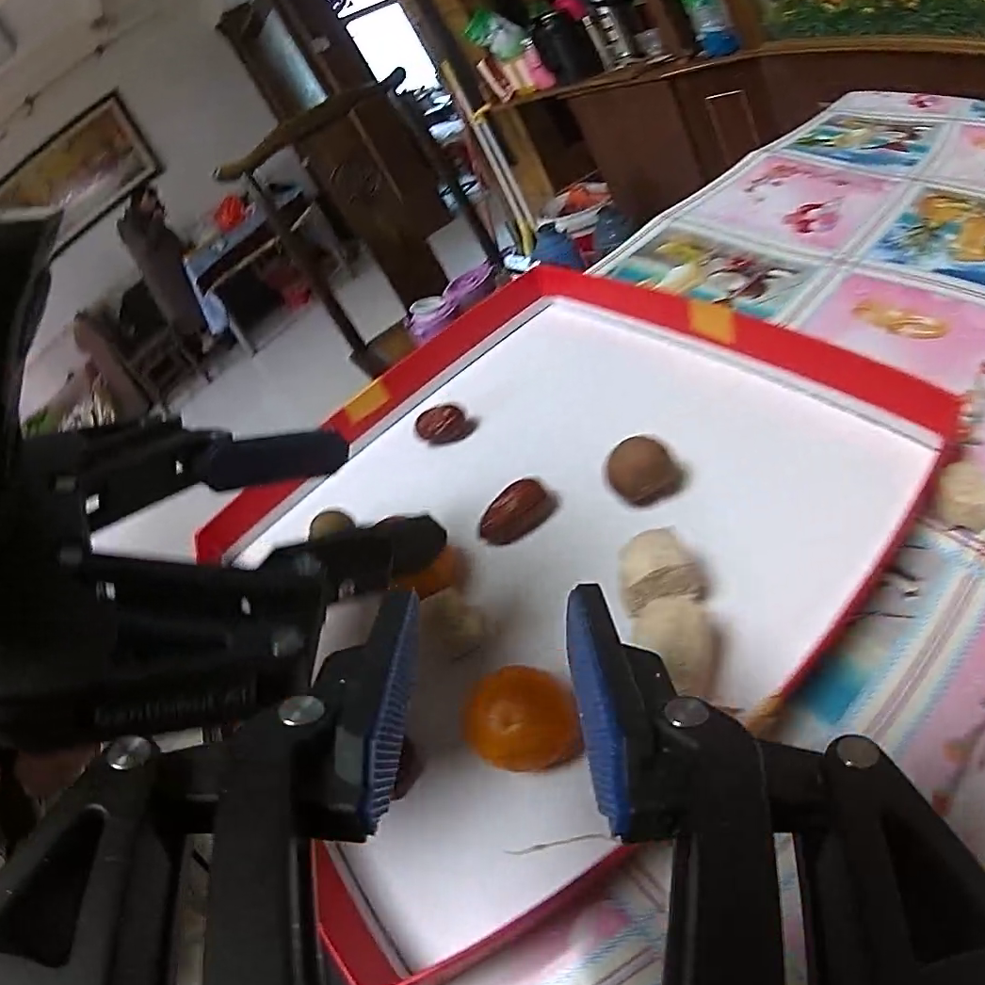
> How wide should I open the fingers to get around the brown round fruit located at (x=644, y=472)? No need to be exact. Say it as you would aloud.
Twenty-five millimetres
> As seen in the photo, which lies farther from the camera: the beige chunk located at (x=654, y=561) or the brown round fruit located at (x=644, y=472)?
The brown round fruit
